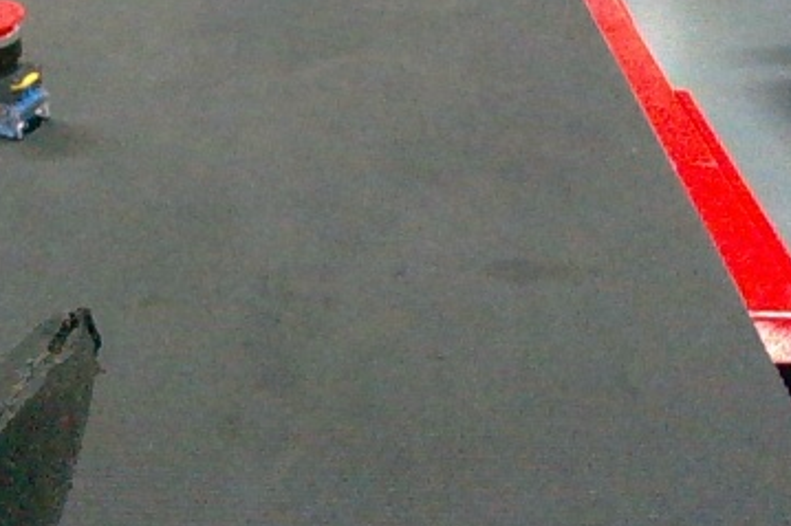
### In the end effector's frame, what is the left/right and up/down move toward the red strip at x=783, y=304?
right 18.9 cm, down 21.2 cm

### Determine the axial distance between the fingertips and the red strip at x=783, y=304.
25.3 cm

